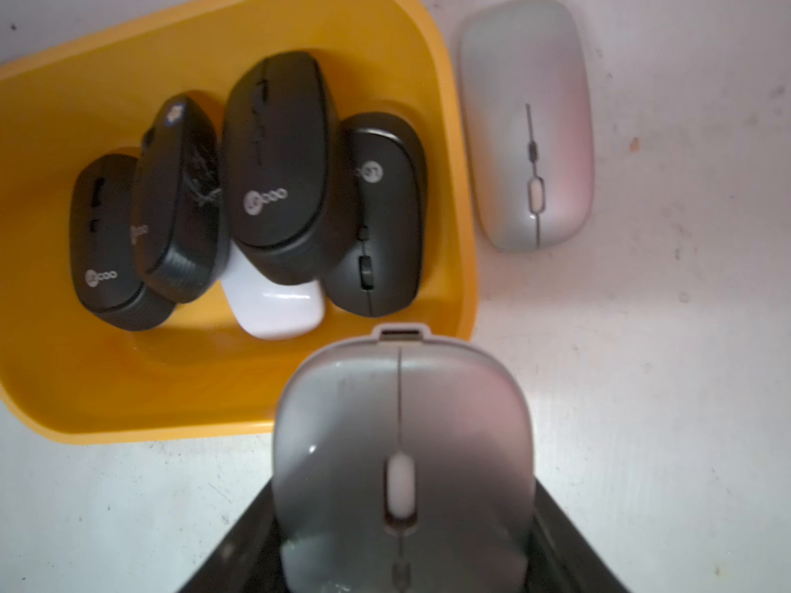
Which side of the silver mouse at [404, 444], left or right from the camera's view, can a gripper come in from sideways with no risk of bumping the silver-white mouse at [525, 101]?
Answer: left
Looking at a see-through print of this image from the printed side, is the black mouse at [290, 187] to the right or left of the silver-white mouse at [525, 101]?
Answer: left
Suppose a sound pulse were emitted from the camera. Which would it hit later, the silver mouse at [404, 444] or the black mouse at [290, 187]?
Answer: the black mouse
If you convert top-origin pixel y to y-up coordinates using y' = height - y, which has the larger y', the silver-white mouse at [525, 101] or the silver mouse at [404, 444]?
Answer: the silver-white mouse
